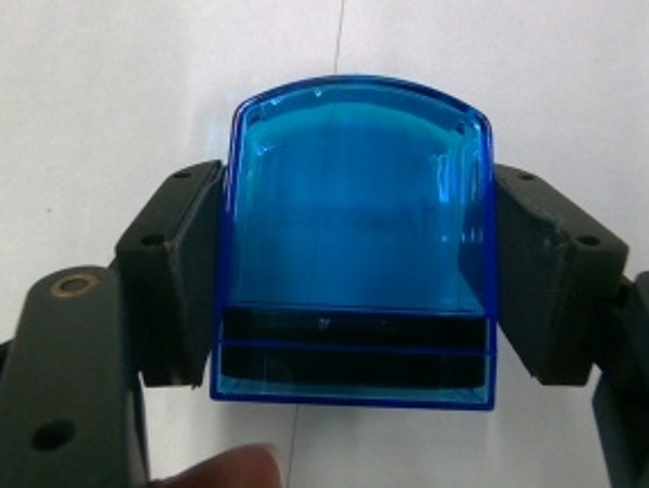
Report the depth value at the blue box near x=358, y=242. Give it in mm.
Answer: Approx. 89 mm
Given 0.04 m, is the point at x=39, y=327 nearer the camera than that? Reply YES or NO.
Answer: NO
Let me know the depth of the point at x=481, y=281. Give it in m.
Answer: Approx. 0.090 m
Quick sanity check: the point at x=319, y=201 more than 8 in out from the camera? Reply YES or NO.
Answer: NO
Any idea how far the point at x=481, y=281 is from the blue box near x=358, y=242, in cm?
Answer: Approx. 2.3 cm
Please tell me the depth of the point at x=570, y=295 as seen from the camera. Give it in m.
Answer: Approx. 0.077 m
